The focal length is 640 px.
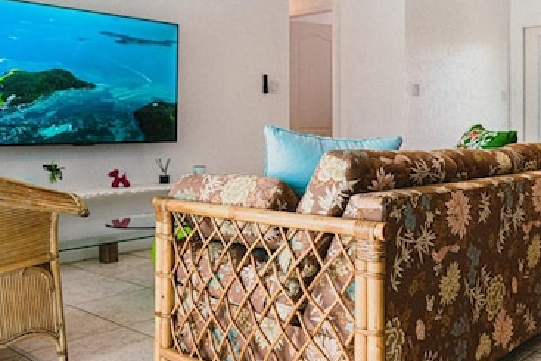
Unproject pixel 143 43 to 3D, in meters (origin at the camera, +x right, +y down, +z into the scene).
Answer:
(-0.89, -0.95, 4.49)

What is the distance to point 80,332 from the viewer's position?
2.70 m

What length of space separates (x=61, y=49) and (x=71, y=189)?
906 mm

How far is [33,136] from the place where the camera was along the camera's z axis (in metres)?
3.87

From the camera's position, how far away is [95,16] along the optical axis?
13.8 feet

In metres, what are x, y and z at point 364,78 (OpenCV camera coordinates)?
(0.91, -0.98, 6.33)

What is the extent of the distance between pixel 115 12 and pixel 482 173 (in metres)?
3.14

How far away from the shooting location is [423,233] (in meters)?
1.69

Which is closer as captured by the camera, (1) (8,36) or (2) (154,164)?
(1) (8,36)

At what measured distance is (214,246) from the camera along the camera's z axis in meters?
1.97

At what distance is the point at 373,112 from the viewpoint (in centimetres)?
629

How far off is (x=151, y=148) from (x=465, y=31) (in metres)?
4.02

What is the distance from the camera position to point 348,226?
1557mm

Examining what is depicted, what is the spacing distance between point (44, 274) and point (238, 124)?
3.20m

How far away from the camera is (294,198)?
1.84 meters

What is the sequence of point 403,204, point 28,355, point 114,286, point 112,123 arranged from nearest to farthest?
1. point 403,204
2. point 28,355
3. point 114,286
4. point 112,123

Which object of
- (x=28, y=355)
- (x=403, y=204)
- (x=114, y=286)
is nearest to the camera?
(x=403, y=204)

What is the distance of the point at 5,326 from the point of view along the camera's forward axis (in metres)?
2.09

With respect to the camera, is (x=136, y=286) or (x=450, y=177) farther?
(x=136, y=286)

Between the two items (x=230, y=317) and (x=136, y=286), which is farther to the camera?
(x=136, y=286)

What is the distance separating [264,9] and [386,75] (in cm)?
142

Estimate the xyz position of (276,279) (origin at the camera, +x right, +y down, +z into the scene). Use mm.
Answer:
(16, 278, 1769)

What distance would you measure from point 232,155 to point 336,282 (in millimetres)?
3684
